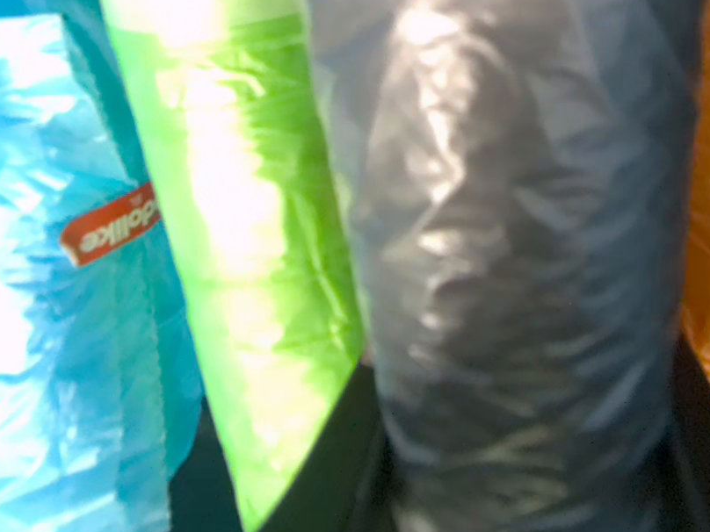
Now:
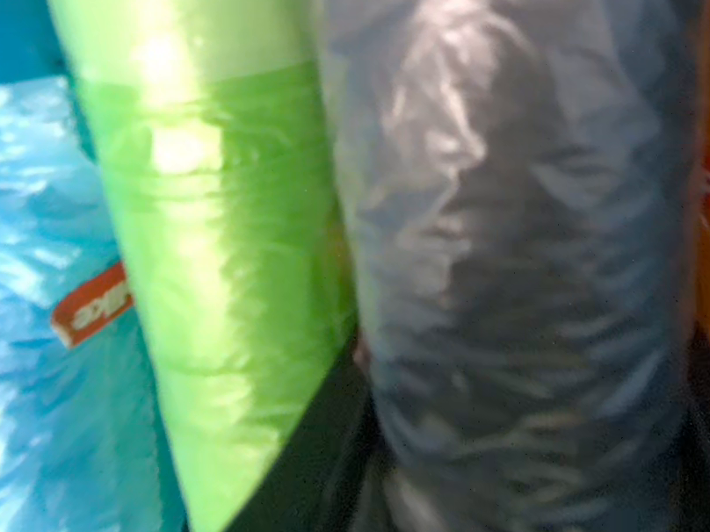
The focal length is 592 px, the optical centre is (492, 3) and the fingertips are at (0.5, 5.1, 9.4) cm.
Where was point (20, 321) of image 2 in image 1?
[35, 239]
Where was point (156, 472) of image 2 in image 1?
[160, 390]
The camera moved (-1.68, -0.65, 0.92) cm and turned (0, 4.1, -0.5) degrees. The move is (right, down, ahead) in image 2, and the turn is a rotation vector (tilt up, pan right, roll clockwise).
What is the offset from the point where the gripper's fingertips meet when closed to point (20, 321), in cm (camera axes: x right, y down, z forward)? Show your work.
Same point in image 1: (35, 239)
Lens distortion: small
Corrected for the turn = (35, 239) rotated by (0, -4.1, 0.5) degrees = (-39, 249)
Disparity in y = 249 - 321 = -72 px
Pixels from centre = 249 - 3 = 246 px
Depth = (focal length · move down - pixels from centre · move ahead) / disparity = (592 · (-0.65) - 246 · 0.92) / (-72) = (-384.8 - 226.32) / (-72) = -611.12 / (-72) = 8.5 cm
Right of the camera ≈ -6.8 cm
Down from the camera ≈ 4.3 cm
Offset = (right, down, depth) - fingertips = (-6.8, 4.3, 8.5) - (0.5, 5.1, 9.4) = (-7.3, -0.8, -0.9) cm
Between the fingers? no
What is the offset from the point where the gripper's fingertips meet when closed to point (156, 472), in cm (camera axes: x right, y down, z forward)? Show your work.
Same point in image 1: (160, 390)
Lens distortion: small
Corrected for the turn = (160, 390) rotated by (0, -4.1, 0.5) degrees = (98, 404)
Disparity in y = 404 - 472 = -68 px
Pixels from centre = 404 - 3 = 401 px
Depth = (focal length · move down - pixels from centre · move ahead) / disparity = (592 · (-0.65) - 401 · 0.92) / (-68) = (-384.8 - 368.92) / (-68) = -753.72 / (-68) = 11.1 cm
Right of the camera ≈ -6.3 cm
Down from the camera ≈ 8.3 cm
Offset = (right, down, depth) - fingertips = (-6.3, 8.3, 11.1) - (0.5, 5.1, 9.4) = (-6.8, 3.2, 1.7) cm
Between the fingers? no
